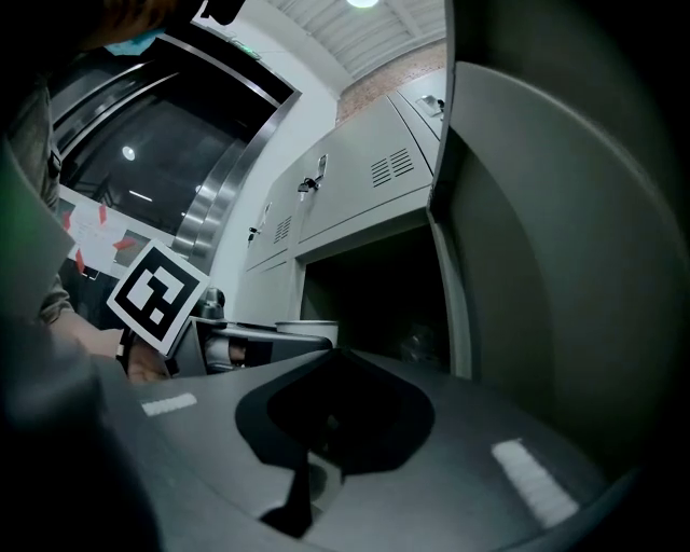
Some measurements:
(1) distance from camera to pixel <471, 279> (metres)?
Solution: 0.11 metres
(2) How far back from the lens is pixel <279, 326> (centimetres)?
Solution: 16 centimetres
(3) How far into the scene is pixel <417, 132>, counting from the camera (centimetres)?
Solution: 21 centimetres
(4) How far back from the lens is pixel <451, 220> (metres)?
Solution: 0.14 metres
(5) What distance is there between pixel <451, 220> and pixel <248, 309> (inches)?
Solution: 18 inches
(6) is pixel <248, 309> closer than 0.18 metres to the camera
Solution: no
